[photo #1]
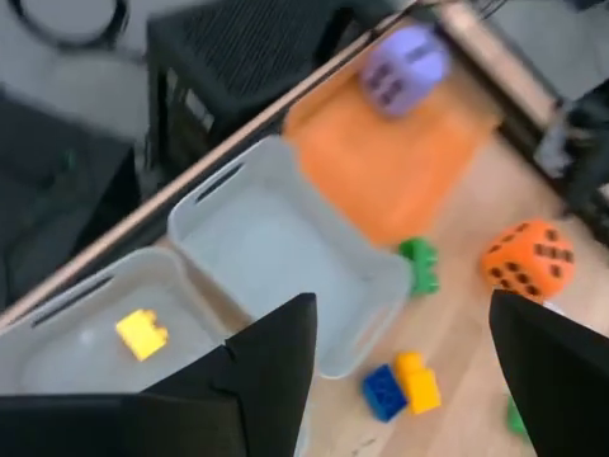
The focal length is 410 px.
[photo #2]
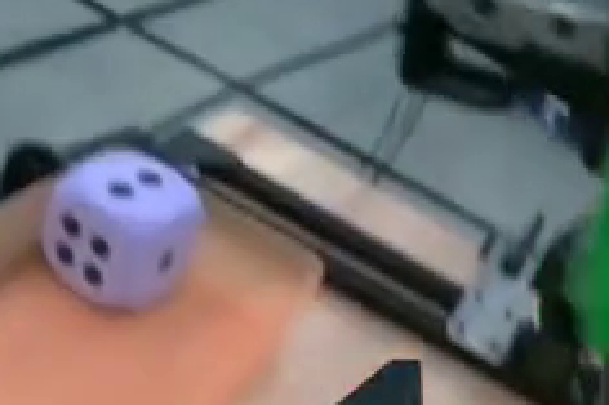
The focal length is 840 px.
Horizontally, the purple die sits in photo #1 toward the right.
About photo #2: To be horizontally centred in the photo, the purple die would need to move right.
